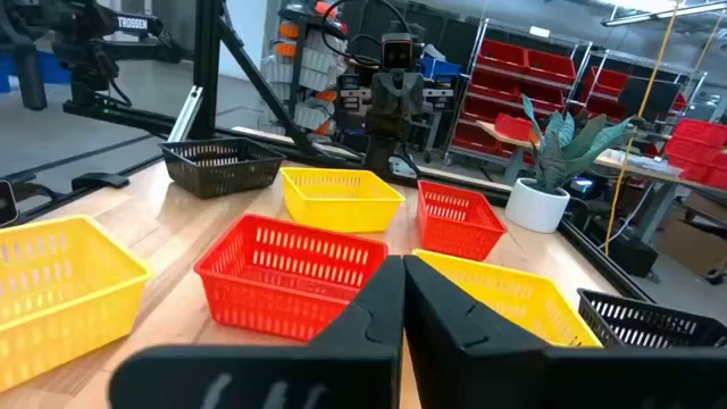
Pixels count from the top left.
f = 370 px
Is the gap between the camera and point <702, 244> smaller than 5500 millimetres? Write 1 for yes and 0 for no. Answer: 1
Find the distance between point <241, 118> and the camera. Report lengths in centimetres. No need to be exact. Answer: 407 centimetres.
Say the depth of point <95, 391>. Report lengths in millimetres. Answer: 229 millimetres.
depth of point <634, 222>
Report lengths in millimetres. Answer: 3022 millimetres.
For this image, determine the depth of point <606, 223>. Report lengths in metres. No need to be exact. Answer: 3.08 metres.
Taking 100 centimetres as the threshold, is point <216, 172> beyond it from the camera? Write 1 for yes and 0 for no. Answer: 0
